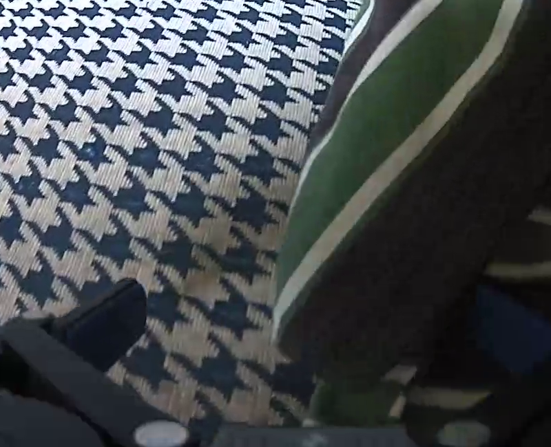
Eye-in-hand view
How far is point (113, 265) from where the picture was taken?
0.186 m
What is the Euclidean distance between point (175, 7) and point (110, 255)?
0.169 m
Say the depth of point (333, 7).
0.286 m
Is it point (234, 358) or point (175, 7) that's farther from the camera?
Point (175, 7)
